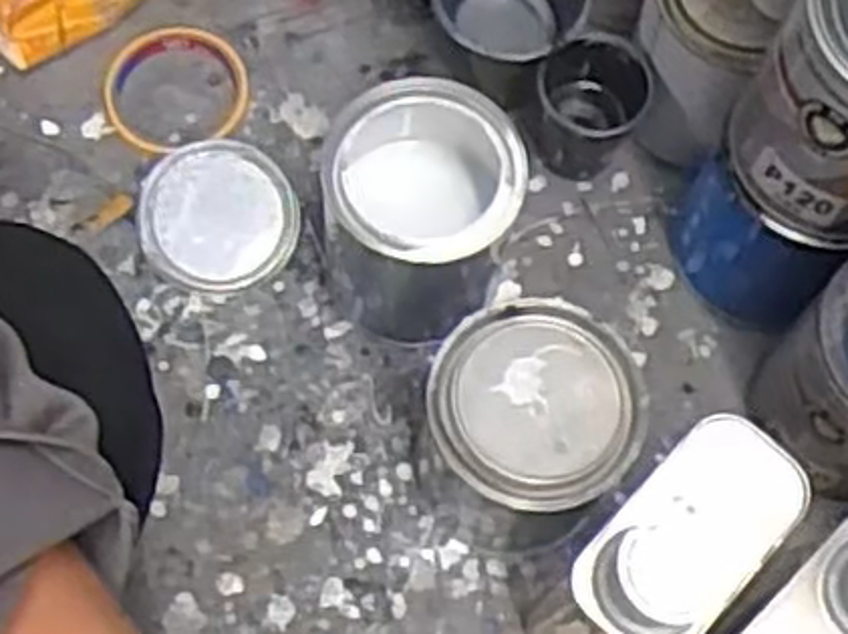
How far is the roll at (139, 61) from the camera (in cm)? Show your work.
Endpoints: (100, 91), (252, 91)
Physical span ≈ 9.7 cm
Apparent span = 252 - 100 = 152 px
Focal length ≈ 1310 px
Distance from the camera = focal length * physical span / apparent span = 1310 * 9.7 / 152 = 83.6 cm
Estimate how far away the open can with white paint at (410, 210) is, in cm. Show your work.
Endpoints: (419, 76), (419, 345)
Physical span ≈ 15.6 cm
Apparent span = 345 - 76 = 269 px
Distance from the camera = focal length * physical span / apparent span = 1310 * 15.6 / 269 = 76.0 cm
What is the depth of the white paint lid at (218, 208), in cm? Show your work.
Endpoints: (134, 215), (300, 215)
Physical span ≈ 10.3 cm
Apparent span = 300 - 134 = 166 px
Distance from the camera = focal length * physical span / apparent span = 1310 * 10.3 / 166 = 81.3 cm
